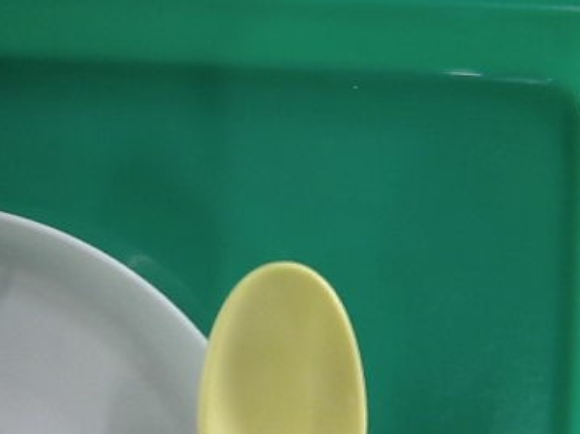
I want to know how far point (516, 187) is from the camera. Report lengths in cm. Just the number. 21.1
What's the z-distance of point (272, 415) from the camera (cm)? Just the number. 15.2
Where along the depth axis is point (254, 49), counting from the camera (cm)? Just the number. 19.8
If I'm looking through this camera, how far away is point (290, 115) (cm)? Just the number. 20.5
